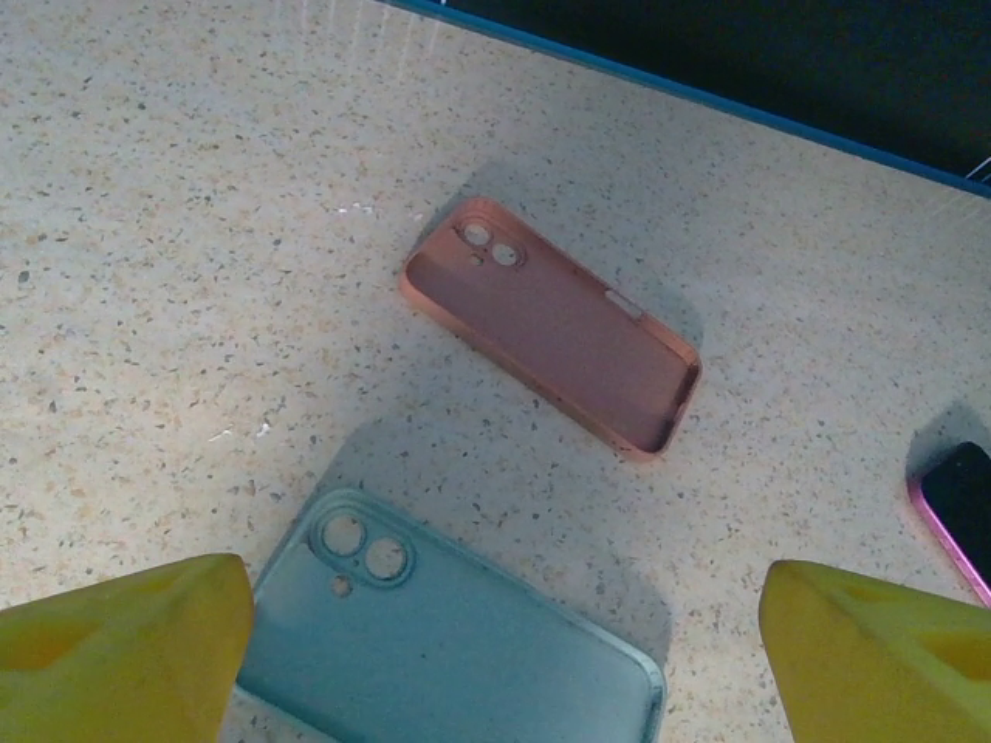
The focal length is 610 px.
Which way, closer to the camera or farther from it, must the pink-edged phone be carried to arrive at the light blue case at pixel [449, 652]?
Closer
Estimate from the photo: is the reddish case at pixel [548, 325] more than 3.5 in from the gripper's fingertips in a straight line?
Yes
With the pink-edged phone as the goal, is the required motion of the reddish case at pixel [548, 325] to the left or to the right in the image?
Right
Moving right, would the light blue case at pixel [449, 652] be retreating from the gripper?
No
